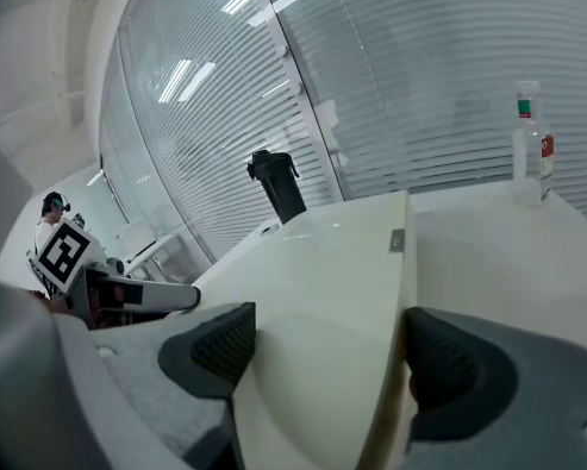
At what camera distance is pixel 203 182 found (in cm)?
82.0

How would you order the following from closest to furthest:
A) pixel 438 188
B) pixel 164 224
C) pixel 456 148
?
pixel 456 148
pixel 438 188
pixel 164 224

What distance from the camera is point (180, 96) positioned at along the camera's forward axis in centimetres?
59.4

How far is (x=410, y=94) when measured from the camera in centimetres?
26.7

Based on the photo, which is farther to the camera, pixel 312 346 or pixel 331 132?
pixel 331 132

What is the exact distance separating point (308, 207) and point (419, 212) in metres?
0.352

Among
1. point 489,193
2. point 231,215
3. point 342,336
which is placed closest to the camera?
point 342,336

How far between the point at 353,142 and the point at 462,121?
0.862ft

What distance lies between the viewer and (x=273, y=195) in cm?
42.0

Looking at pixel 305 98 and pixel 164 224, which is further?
pixel 164 224

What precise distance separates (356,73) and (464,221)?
39.0cm

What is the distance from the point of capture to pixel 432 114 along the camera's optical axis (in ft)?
0.868

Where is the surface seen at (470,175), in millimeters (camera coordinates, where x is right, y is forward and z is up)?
(404, 281, 132)

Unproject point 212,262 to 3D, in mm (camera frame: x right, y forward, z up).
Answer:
(-596, 1303, -205)

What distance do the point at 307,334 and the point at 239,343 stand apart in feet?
0.112

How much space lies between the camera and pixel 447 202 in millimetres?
282

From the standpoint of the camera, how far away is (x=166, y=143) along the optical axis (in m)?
0.816

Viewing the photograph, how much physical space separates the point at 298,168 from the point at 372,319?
0.514m

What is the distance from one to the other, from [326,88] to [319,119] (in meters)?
0.080

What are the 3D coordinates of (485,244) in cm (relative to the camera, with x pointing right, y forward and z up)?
(26.5, 16.9, -2.1)

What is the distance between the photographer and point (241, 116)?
517 mm

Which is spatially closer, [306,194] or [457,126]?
[457,126]

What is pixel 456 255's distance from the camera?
0.620ft
